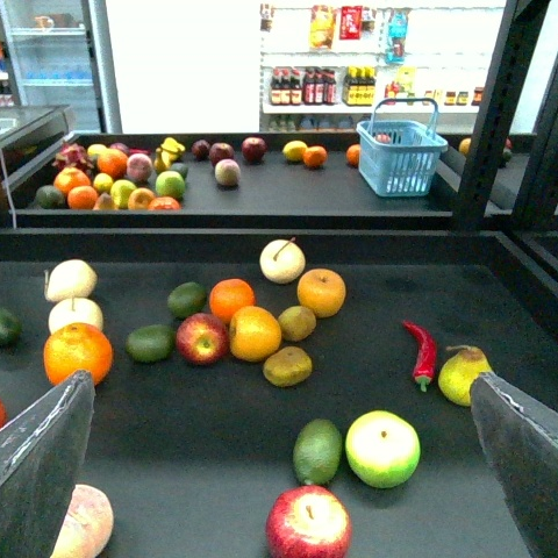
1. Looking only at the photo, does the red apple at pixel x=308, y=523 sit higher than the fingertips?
No.
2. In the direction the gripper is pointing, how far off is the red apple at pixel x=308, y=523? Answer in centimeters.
Approximately 18.8 centimeters.
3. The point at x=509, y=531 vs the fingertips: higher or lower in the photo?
Lower.
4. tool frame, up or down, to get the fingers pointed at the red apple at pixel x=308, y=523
Down.
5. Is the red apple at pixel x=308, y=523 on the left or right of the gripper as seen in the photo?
Right.
